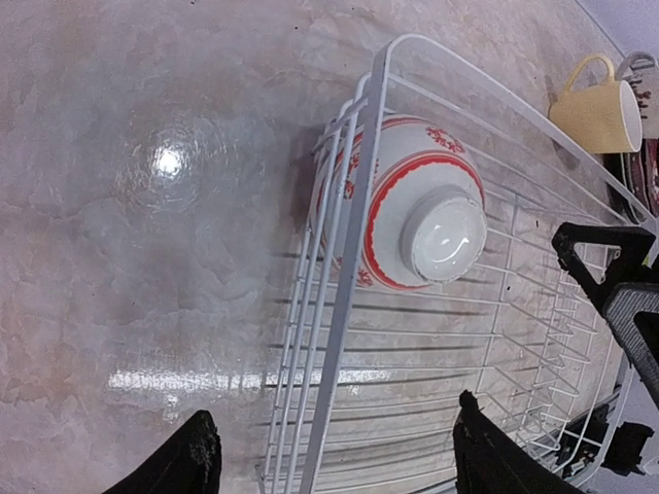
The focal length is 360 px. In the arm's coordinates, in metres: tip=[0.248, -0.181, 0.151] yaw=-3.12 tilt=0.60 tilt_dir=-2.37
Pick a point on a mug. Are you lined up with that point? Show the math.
Mug: pixel (598, 115)
Spot straight below the gripper: (232, 316)
Gap right in the picture ≈ 0.353 m
Gap up in the picture ≈ 0.170 m
Picture right, in the arm's axes = (cos(yaw), sin(yaw)) = (cos(-3.12), sin(-3.12)) = (-1.000, -0.022)
Picture up, in the arm's axes = (-sin(yaw), cos(yaw)) = (0.022, -1.000)
Move = gap right × picture right + gap up × picture up = 0.353 × (-1.000, -0.022) + 0.170 × (0.022, -1.000) = (-0.349, -0.178) m
New position = tip + move = (0.248, -0.181) + (-0.349, -0.178) = (-0.101, -0.359) m
Length of the move = √((-0.349)² + (-0.178)²) = 0.392 m
Lined up (within 0.02 m)? 0.392 ≥ 0.02, so no
